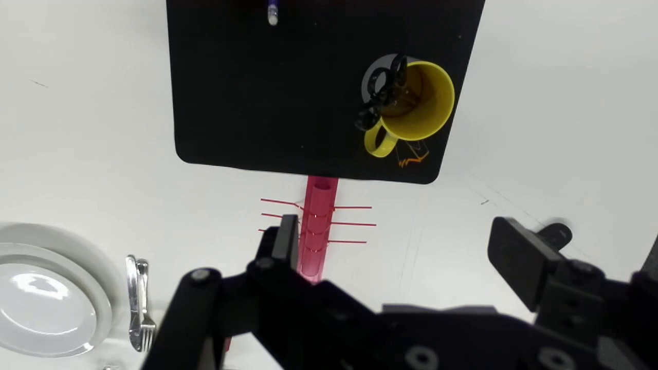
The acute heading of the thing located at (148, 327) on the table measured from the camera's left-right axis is 81°.
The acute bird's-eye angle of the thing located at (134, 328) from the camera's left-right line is 79°.
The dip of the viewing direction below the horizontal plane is 65°.
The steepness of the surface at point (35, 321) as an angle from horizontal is 1°.
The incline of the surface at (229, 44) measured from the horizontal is 1°.
